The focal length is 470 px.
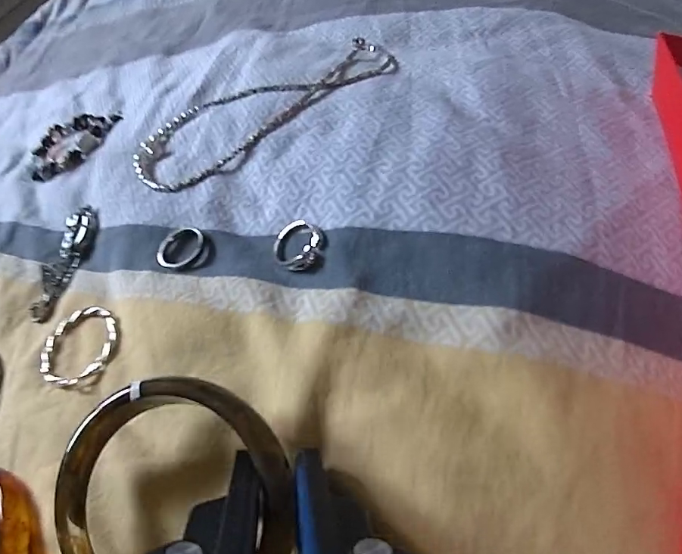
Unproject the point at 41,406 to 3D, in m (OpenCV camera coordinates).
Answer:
(-0.119, 0.049, 0.153)

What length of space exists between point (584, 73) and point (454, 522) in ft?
0.681

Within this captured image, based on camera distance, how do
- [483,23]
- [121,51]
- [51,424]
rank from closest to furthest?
[51,424] < [483,23] < [121,51]

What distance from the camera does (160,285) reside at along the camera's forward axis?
17.4cm

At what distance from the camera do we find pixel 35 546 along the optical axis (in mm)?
117

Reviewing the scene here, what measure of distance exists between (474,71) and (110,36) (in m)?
0.410

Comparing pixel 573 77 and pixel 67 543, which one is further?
pixel 573 77

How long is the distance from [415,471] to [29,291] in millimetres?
206

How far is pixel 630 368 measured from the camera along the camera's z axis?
11.2 centimetres

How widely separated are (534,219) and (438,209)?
3.3cm

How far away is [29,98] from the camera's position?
0.374 metres

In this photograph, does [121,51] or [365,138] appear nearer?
[365,138]

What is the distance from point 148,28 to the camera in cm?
39.1

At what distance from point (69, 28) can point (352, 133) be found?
587mm

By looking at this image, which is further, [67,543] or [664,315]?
[664,315]

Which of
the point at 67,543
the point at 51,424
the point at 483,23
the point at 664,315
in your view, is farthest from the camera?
the point at 483,23

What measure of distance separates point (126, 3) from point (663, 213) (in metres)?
0.639

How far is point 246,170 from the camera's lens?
0.198 metres

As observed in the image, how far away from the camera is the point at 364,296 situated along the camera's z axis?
0.143 m

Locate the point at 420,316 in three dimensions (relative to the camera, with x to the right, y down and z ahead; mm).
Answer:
(23, 11, 134)

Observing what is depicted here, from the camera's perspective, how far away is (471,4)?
24.8 cm

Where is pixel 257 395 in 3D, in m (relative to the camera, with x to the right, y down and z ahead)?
(-0.024, 0.035, 0.132)

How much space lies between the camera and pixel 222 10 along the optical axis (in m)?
0.356
